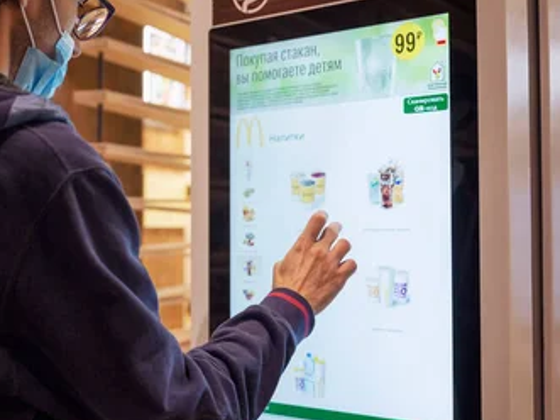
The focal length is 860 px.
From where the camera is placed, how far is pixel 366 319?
1379 mm

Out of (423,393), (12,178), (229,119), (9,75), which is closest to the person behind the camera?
(12,178)

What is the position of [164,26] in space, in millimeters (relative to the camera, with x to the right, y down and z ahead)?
(-473, -757, 3490)

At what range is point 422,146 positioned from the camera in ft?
4.25

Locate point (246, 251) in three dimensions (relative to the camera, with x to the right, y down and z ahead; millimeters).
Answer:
(-60, 73, 1531)

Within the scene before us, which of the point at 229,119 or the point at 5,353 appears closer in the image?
the point at 5,353

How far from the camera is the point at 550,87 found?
124 cm

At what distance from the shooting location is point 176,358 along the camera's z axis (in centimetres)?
96

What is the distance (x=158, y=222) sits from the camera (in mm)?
5631

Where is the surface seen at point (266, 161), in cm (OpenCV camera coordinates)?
(-2, -8, 150)

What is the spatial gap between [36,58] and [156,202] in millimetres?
2377

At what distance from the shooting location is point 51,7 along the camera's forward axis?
1086 mm

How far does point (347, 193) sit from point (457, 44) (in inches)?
11.8

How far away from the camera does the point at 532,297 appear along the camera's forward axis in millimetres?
1230

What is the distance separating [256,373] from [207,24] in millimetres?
743

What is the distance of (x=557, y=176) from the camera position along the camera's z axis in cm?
125

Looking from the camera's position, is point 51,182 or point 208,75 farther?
point 208,75

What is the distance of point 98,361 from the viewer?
89 cm

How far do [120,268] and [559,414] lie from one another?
2.24ft

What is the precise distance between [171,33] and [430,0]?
96.9 inches

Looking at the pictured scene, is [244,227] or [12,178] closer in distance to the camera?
[12,178]

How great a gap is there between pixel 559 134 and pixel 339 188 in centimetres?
34

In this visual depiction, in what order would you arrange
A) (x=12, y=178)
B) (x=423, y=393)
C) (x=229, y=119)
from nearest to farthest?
(x=12, y=178), (x=423, y=393), (x=229, y=119)
